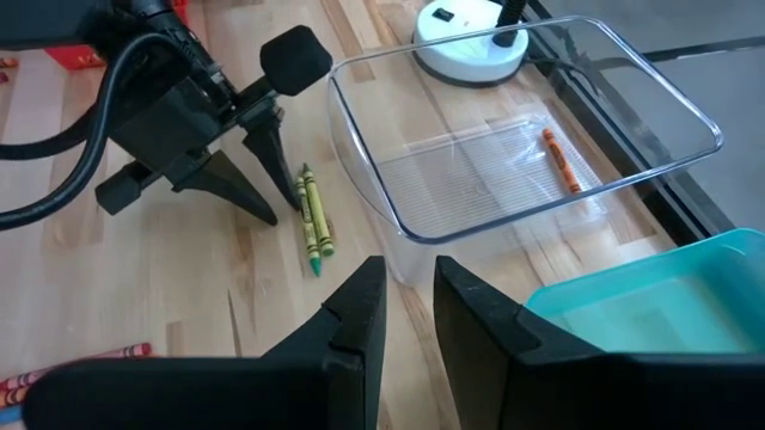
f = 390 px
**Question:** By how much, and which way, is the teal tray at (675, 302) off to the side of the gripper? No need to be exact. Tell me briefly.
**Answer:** That's 22 cm right.

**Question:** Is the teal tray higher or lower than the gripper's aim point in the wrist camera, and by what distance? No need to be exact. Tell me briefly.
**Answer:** I'd say 11 cm down.

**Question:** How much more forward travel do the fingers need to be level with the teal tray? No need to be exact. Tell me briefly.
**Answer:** Roughly 16 cm ahead of the tips.

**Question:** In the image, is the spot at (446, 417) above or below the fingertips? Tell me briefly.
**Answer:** In the image, the spot at (446, 417) is below the fingertips.

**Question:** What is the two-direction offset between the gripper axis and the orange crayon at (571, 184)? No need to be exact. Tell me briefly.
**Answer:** You'd move 16 cm right and 4 cm down.

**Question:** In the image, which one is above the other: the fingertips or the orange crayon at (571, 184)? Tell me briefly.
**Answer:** The orange crayon at (571, 184) appears above the fingertips in the image.

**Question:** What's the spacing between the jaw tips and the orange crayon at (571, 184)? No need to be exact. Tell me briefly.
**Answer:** 29 cm.

